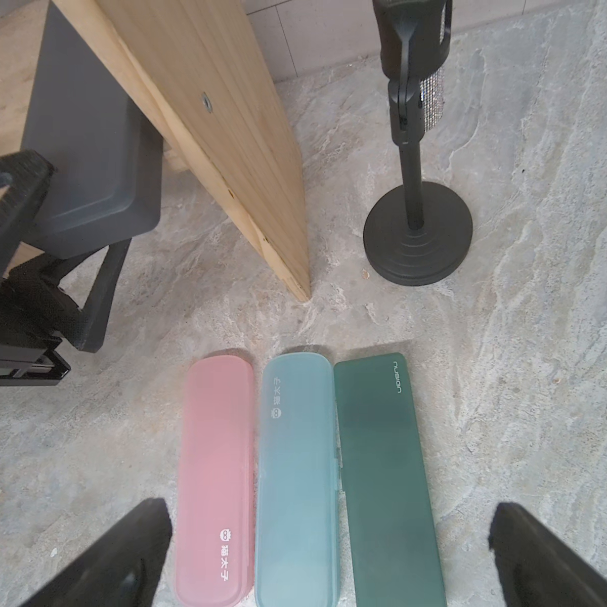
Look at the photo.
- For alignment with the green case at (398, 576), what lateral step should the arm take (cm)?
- 5.6 cm right, roughly.
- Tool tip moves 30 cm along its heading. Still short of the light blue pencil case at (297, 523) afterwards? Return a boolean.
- false
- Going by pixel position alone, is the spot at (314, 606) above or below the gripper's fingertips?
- The spot at (314, 606) appears below the gripper's fingertips in the photo.
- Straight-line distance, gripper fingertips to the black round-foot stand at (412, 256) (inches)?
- About 11.4 in from the black round-foot stand at (412, 256).
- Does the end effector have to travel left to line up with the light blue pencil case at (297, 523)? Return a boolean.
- true
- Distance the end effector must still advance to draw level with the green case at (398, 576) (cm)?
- Approximately 10.0 cm.
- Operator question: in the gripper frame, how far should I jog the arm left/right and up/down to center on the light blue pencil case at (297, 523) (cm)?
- To line the gripper up with the light blue pencil case at (297, 523) in its own frame, it should move 3.0 cm left and 20.4 cm down.
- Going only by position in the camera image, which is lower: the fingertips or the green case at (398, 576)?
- The green case at (398, 576) is lower in the camera image.
